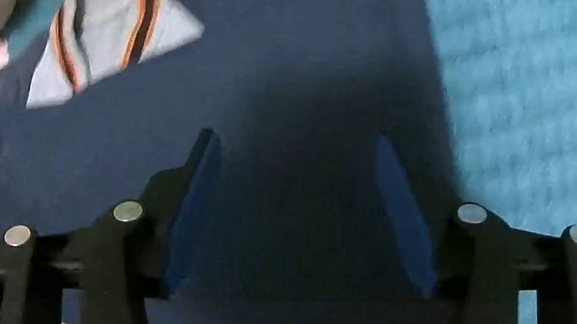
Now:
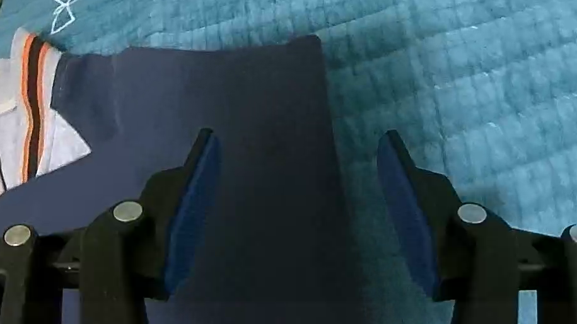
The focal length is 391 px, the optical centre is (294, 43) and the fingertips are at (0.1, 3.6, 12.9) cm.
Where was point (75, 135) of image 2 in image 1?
[193, 18]
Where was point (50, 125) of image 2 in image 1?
[163, 16]
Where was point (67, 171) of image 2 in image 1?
[165, 63]
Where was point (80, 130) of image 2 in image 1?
[199, 14]
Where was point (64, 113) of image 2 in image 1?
[185, 1]
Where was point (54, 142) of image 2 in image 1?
[165, 31]
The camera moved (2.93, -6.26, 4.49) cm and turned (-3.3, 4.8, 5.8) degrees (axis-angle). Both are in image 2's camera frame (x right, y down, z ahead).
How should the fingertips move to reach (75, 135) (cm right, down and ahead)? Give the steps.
In image 1: (193, 18)
Lens distortion: too large to triangulate
Estimated depth ≈ 16.9 cm
Right of the camera ≈ -10.9 cm
Down from the camera ≈ 4.6 cm
From the fingertips = (right, down, depth) - fingertips = (-10.9, 4.6, 16.9) - (0.1, 3.6, 12.9) = (-11.0, 1.0, 4.0) cm
If I closed now, would that point be between the fingertips? no
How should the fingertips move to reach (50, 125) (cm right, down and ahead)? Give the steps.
In image 1: (163, 16)
Lens distortion: too large to triangulate
Estimated depth ≈ 17.6 cm
Right of the camera ≈ -13.1 cm
Down from the camera ≈ 4.4 cm
From the fingertips = (right, down, depth) - fingertips = (-13.1, 4.4, 17.6) - (0.1, 3.6, 12.9) = (-13.2, 0.8, 4.7) cm
If I closed now, would that point be between the fingertips? no
